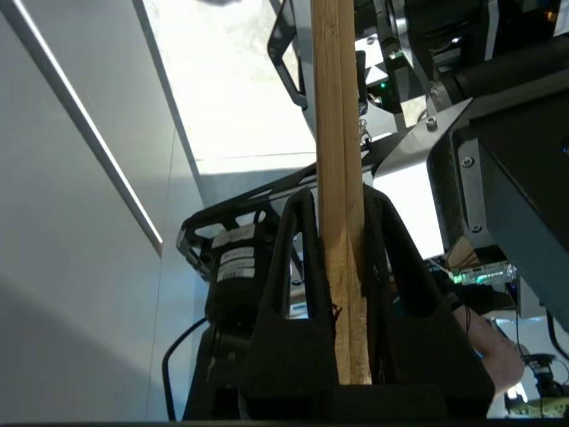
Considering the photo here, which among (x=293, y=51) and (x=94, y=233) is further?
(x=293, y=51)

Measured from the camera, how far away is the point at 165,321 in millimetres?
736

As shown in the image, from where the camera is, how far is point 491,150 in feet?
1.03

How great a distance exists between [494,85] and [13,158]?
19.03 inches

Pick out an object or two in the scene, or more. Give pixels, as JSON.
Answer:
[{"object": "chopsticks", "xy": [336, 118]}]

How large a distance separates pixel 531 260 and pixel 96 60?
0.61 metres

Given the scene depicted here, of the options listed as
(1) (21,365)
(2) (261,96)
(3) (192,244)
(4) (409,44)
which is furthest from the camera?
(2) (261,96)

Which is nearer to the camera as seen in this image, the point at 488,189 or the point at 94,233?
the point at 488,189

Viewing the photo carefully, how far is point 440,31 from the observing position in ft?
2.18

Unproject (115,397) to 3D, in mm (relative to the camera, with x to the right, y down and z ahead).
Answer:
(-212, 232, 493)

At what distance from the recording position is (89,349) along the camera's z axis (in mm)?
448

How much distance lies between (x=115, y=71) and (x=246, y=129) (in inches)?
21.83

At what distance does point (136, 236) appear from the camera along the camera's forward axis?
0.65 metres

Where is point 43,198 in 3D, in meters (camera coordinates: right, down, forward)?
(-0.239, -0.015, 0.396)

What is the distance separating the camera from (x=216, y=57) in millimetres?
1007

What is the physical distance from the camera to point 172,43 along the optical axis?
963 mm

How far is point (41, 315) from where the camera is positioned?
36.5 cm

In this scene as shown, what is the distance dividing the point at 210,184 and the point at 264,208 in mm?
980
